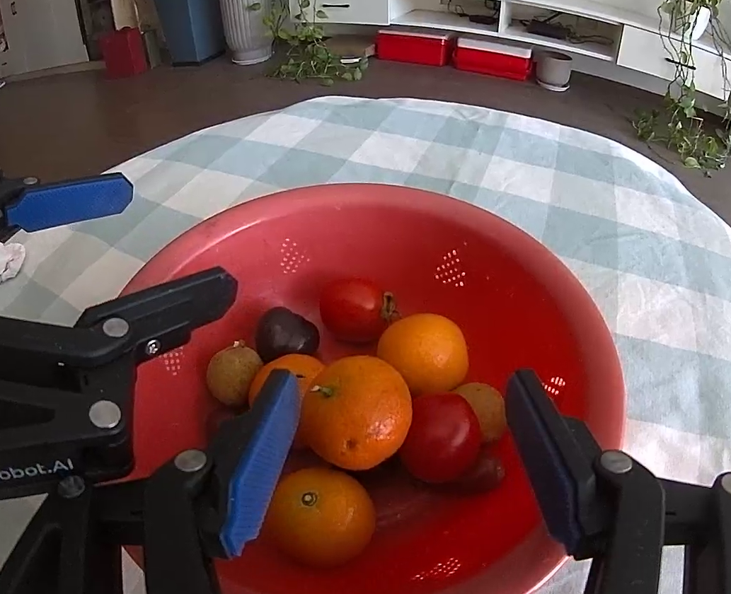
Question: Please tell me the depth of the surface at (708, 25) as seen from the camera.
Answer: Depth: 108.1 cm.

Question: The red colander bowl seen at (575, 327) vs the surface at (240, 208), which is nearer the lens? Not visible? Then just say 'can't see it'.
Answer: It looks like the red colander bowl seen at (575, 327) is nearer.

